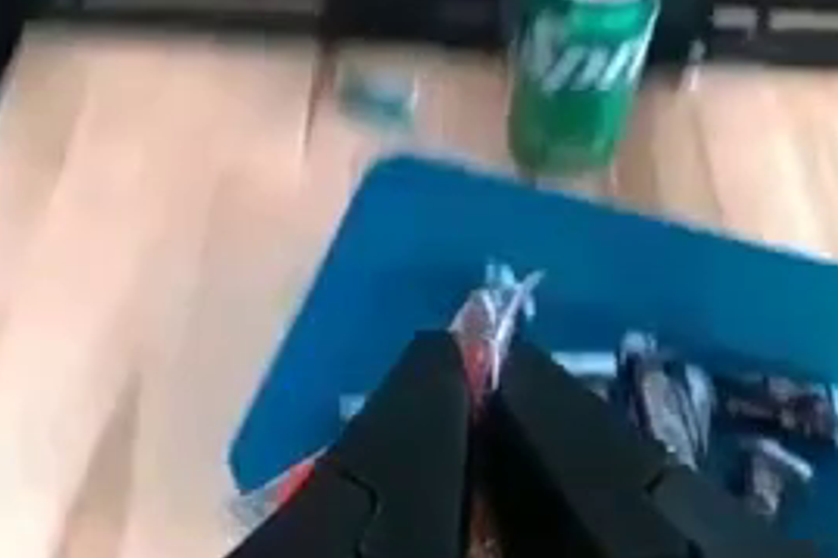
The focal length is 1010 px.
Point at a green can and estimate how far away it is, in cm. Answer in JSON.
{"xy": [590, 20], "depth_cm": 47.6}
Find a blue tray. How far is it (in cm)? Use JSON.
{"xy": [761, 310], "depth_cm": 46.1}
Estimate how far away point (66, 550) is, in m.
0.42
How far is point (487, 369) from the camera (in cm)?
9.5
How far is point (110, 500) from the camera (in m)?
0.43
